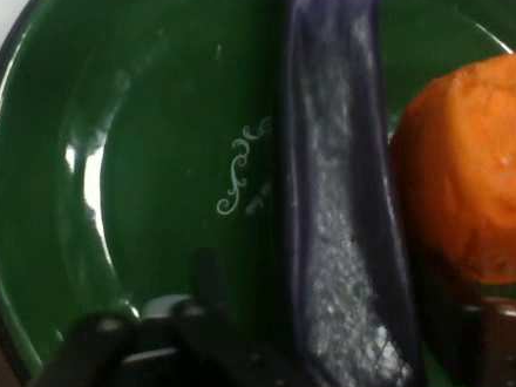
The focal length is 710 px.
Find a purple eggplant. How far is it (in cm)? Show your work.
Location: (346, 256)
Edge pixels: (282, 138), (385, 128)
Size in the image = √((385 − 282)² + (138 − 128)²) = 103 px
True size ≈ 2.9 cm
Distance from the camera = focal length × true size ÷ size in the image = 710 × 2.9 ÷ 103 = 20.0 cm
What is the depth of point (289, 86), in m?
0.213
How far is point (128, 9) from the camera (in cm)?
25.0
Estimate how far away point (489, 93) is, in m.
0.192
